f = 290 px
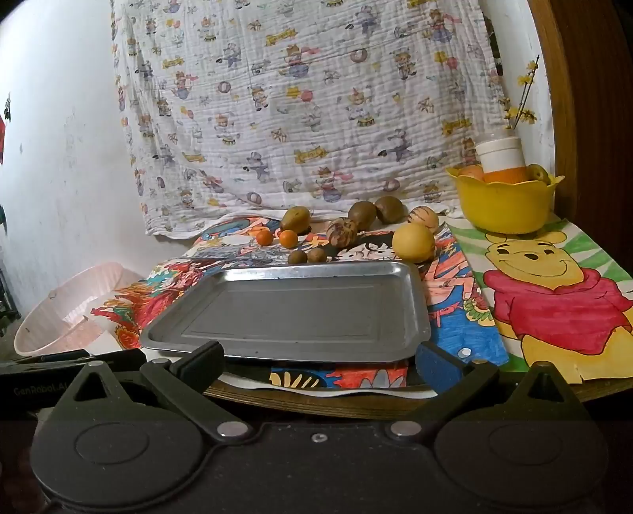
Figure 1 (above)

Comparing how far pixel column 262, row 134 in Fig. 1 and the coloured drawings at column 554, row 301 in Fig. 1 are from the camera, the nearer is the coloured drawings at column 554, row 301 in Fig. 1.
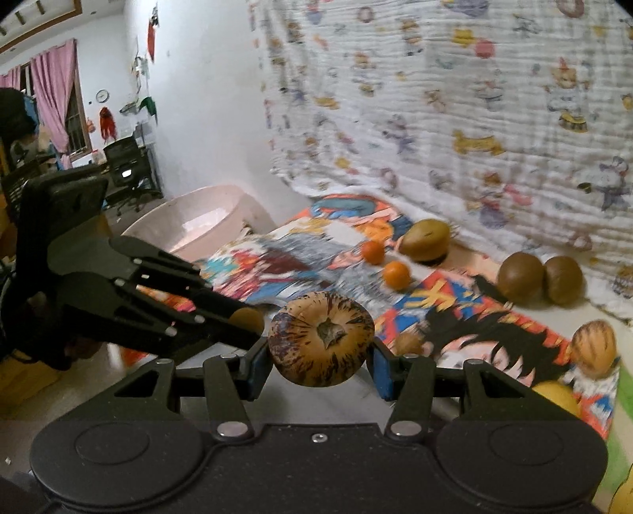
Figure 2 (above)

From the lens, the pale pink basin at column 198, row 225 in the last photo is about 122.4 cm away.
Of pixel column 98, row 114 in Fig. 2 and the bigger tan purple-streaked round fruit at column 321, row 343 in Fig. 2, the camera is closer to the bigger tan purple-streaked round fruit at column 321, row 343 in Fig. 2.
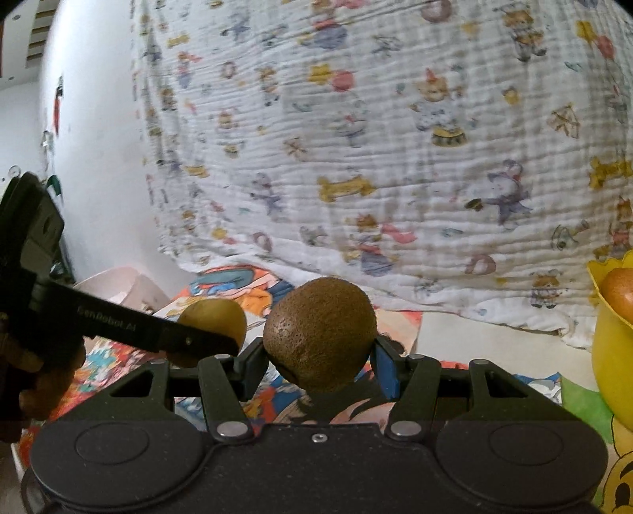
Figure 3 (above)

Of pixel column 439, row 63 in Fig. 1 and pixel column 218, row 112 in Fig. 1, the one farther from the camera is pixel column 218, row 112 in Fig. 1.
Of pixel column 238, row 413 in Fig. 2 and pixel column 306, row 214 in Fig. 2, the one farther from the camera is pixel column 306, row 214 in Fig. 2.
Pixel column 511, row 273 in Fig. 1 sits 31.6 cm from the camera.
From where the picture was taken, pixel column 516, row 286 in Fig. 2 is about 27.5 cm away.
